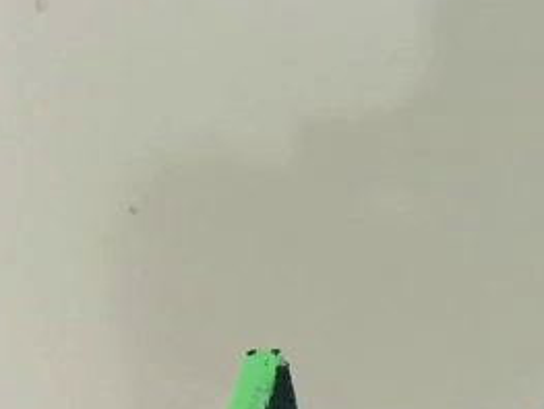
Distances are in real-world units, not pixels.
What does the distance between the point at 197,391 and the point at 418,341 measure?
106 mm

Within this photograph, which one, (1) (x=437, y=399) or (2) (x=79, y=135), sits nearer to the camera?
(2) (x=79, y=135)

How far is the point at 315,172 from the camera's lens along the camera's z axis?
0.954ft

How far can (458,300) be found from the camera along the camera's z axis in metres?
0.308

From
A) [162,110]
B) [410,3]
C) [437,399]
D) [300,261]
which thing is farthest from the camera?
[437,399]

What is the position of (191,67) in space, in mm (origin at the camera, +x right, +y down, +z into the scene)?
(-31, -51, 279)

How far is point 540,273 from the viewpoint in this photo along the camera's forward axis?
29.8cm

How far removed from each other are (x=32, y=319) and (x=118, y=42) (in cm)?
13.9

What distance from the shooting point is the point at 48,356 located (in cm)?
34.6

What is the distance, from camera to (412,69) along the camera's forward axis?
26.9cm

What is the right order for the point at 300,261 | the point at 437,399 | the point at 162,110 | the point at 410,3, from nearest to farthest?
the point at 410,3 < the point at 162,110 < the point at 300,261 < the point at 437,399

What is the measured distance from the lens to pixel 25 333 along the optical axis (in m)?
0.342

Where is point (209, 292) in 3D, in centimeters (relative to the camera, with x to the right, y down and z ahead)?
(-2.7, 3.7, 31.9)

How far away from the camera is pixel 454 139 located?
278mm

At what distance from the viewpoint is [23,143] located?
30.1 cm

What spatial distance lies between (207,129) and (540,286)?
152 mm

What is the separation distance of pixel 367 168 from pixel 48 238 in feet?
0.462

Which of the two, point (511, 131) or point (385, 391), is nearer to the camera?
point (511, 131)

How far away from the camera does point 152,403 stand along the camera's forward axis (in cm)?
35.1

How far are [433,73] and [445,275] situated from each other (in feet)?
0.285

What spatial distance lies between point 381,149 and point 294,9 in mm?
63

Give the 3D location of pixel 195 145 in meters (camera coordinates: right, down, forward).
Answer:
(-0.030, -0.023, 0.292)

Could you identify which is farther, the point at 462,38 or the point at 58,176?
the point at 58,176
